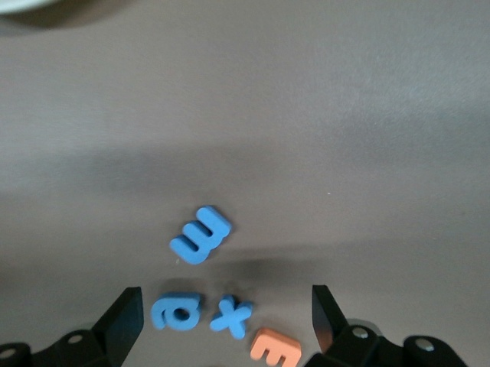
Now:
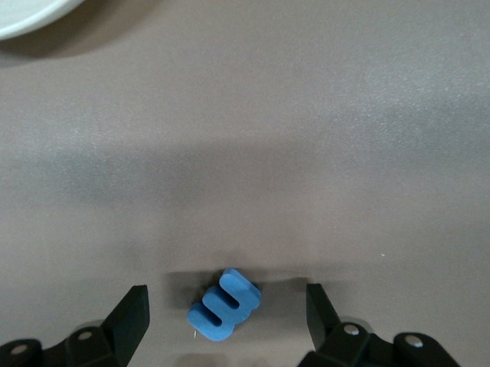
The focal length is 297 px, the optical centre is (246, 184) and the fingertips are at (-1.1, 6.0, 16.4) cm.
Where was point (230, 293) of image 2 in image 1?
[206, 224]
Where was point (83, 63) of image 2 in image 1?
[87, 34]
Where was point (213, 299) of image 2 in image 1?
[192, 229]
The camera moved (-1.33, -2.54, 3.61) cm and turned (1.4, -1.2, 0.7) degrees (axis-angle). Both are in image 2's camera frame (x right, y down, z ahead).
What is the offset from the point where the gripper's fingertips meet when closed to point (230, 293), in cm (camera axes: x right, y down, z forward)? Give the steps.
In image 1: (206, 224)
Lens distortion: small
With the camera's turn undone = (206, 224) rotated by (-1.4, 1.2, -0.7) degrees = (213, 232)
Shift in y = 232 - 293 = -61 px
Pixels from centre = 232 - 184 = 48 px
Depth = (focal length * move down - pixels from centre * move ahead) / shift = (297 * (-2.54) - 48 * 3.61) / (-61) = (-754.38 - 173.28) / (-61) = -927.66 / (-61) = 15.2 cm
Right of the camera = (x - centre x) * depth / focal length = (230 - 246) * 15.2 / 297 = -0.8 cm
Down from the camera = (y - centre y) * depth / focal length = (293 - 184) * 15.2 / 297 = 5.6 cm
Offset = (right, down, depth) - fingertips = (-0.8, 5.6, 15.2) - (-1.1, 6.0, 16.4) = (0.3, -0.4, -1.2) cm
Would closing now pinch that exact spot? yes
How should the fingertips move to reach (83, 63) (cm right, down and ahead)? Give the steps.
In image 1: (87, 34)
Lens distortion: small
With the camera's turn undone = (87, 34) rotated by (-1.4, 1.2, -0.7) degrees = (95, 46)
Shift in y = 46 - 63 = -17 px
Pixels from centre = 46 - 184 = -138 px
Depth = (focal length * move down - pixels from centre * move ahead) / shift = (297 * (-2.54) - (-138) * 3.61) / (-17) = (-754.38 - (-498.18)) / (-17) = -256.2 / (-17) = 15.1 cm
Right of the camera = (x - centre x) * depth / focal length = (83 - 246) * 15.1 / 297 = -8.3 cm
Down from the camera = (y - centre y) * depth / focal length = (63 - 184) * 15.1 / 297 = -6.2 cm
Offset = (right, down, depth) - fingertips = (-8.3, -6.2, 15.1) - (-1.1, 6.0, 16.4) = (-7.2, -12.2, -1.3) cm
Would closing now pinch that exact spot? no
